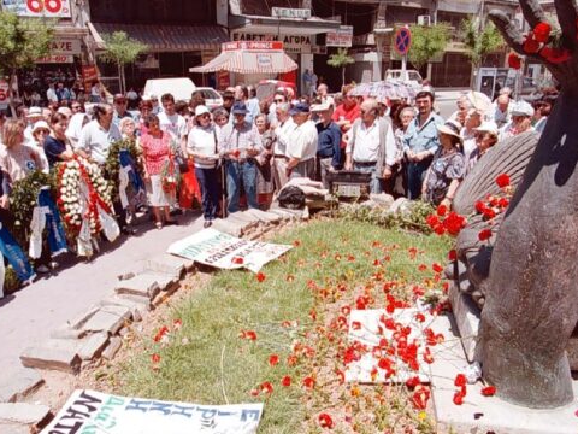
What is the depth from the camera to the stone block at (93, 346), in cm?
386.9
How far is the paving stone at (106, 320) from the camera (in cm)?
419.5
